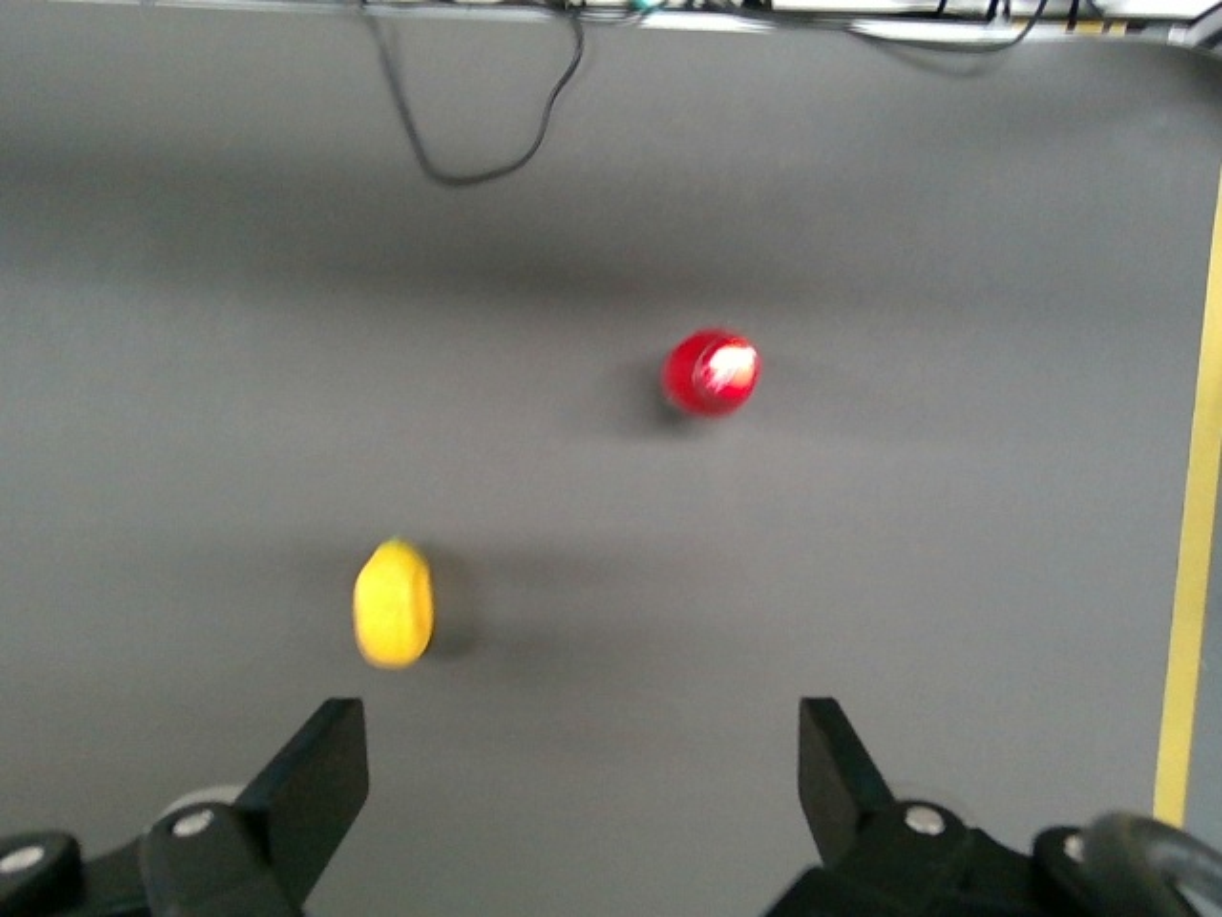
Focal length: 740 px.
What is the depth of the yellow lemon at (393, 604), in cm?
51.7
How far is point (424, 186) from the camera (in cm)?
52.1
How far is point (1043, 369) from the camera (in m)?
0.54
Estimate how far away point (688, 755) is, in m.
0.56
